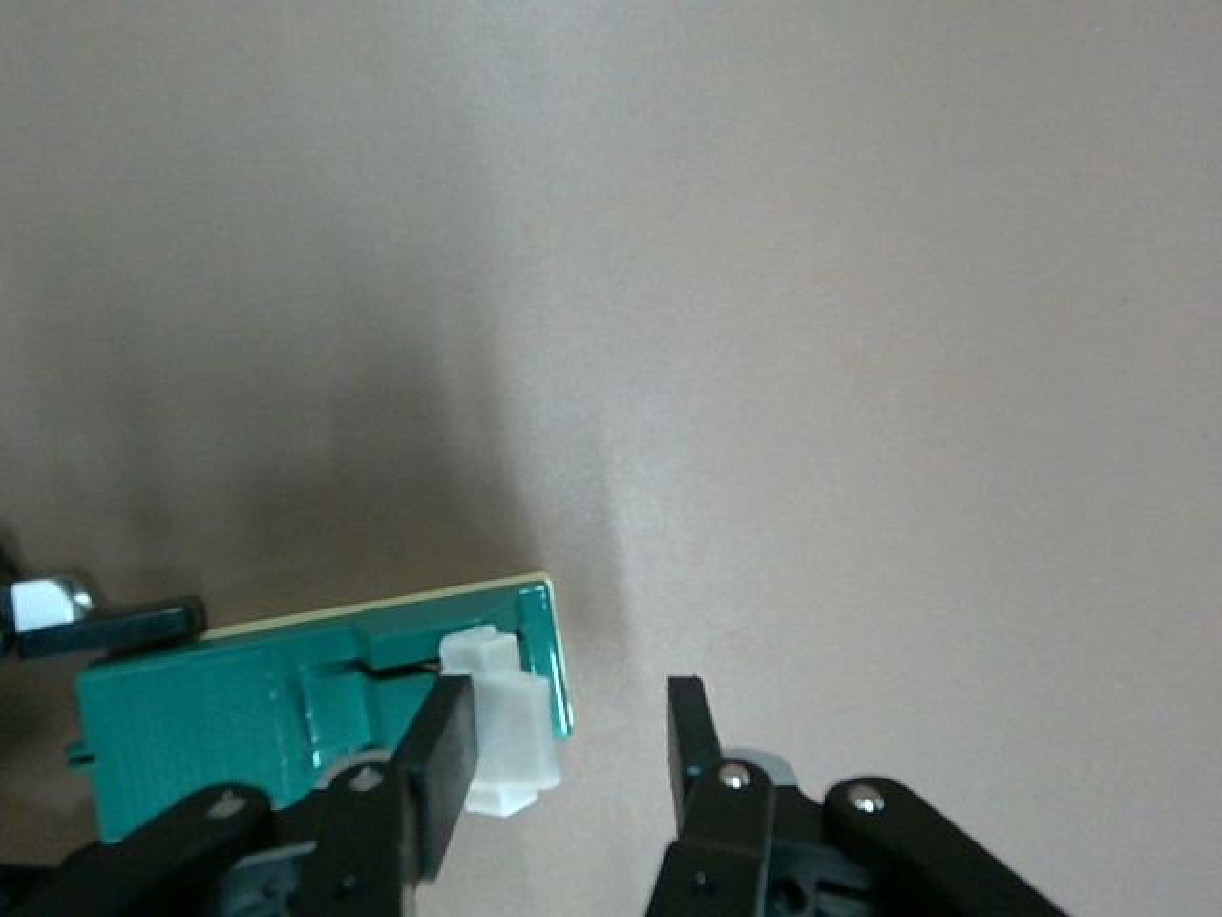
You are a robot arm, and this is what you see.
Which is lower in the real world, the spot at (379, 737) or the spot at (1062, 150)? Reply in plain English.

The spot at (1062, 150) is lower.

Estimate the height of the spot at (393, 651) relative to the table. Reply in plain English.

Its height is 4.6 cm.

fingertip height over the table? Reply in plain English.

The drop is 6.5 cm.

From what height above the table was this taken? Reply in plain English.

It's 22.9 cm up.

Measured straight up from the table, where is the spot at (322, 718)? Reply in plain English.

It's 3.2 cm up.

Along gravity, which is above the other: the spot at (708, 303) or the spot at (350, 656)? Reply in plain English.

The spot at (350, 656) is higher.

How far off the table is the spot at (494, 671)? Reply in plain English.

Its height is 7.7 cm.

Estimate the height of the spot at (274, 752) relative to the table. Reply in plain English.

It's 3.2 cm up.

